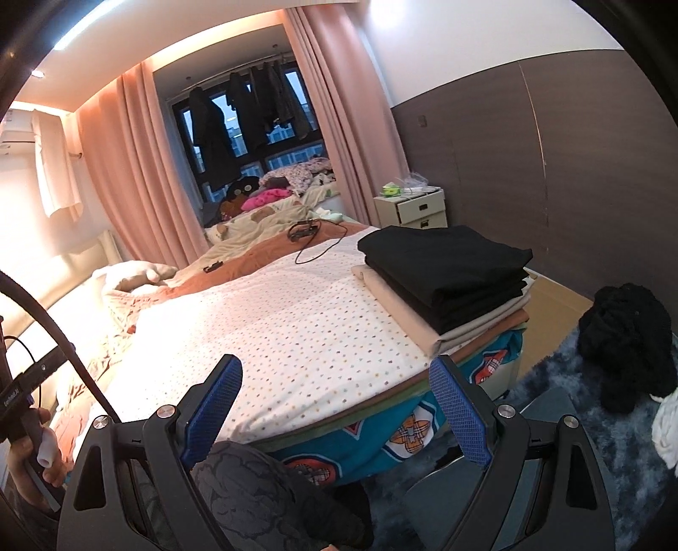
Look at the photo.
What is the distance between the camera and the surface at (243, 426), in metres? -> ~0.439 m
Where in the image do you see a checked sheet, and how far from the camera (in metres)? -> not in the image
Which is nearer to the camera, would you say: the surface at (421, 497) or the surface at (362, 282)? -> the surface at (421, 497)
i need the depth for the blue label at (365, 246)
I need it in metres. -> no blue label in view
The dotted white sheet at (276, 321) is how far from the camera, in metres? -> ~0.733 m
